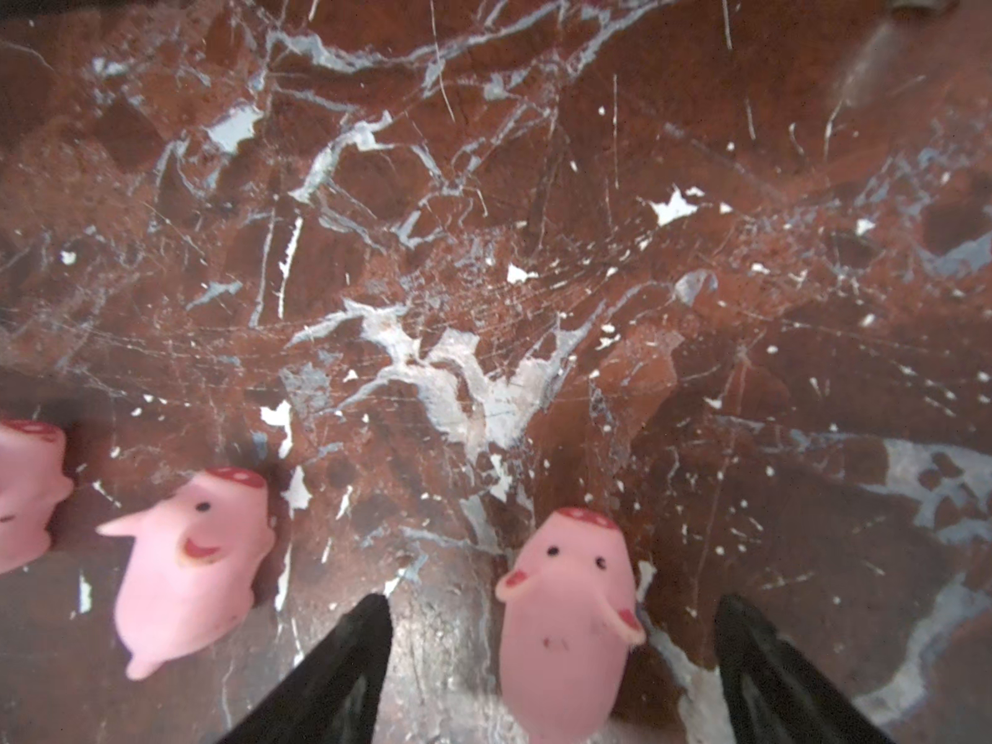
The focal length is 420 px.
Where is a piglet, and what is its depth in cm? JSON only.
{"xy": [573, 631], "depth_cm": 9.6}
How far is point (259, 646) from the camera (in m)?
0.13
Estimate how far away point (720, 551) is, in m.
0.11
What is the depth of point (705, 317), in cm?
12.0
